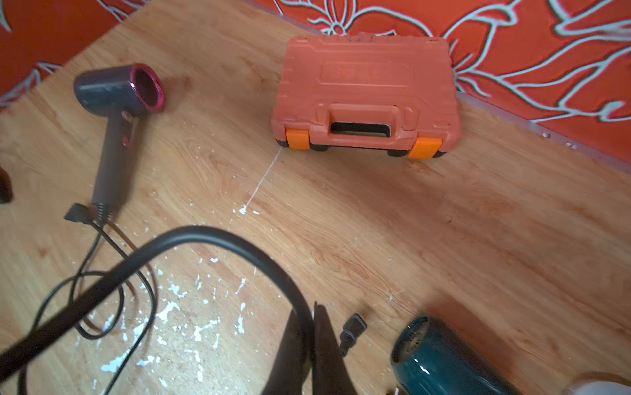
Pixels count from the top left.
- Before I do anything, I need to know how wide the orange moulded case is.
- 25.9 centimeters
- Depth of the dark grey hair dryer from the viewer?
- 36.6 centimeters
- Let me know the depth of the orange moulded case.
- 33.2 centimeters
